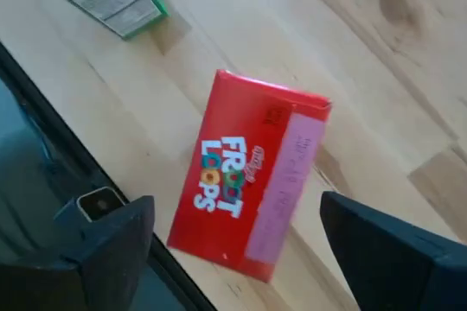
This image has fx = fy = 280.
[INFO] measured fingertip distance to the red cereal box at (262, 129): 1.2 in
